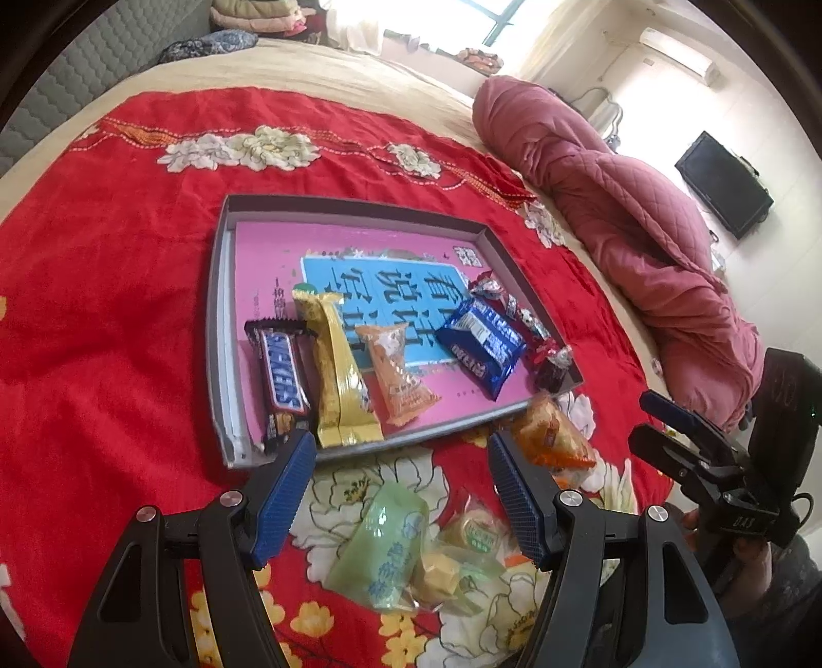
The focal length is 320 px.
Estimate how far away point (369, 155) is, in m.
0.384
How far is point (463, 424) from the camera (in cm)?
18.8
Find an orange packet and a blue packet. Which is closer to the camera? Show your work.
Orange packet: pixel (396, 373), depth ≈ 19.7 cm
Blue packet: pixel (481, 347), depth ≈ 24.6 cm
Depths: 19.7 < 24.6
Closer to the camera: orange packet
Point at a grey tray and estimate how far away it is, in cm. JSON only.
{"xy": [217, 319], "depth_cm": 17.4}
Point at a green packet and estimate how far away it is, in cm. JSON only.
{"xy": [388, 548], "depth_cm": 15.5}
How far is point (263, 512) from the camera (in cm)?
7.0
